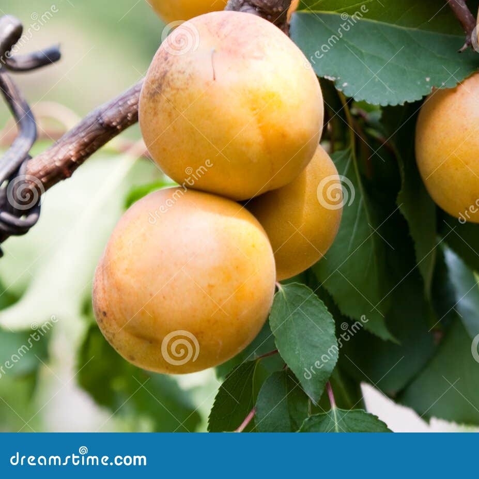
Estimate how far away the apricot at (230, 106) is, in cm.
87.3
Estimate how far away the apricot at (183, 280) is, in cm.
86.8
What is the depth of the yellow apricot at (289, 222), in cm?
89.5
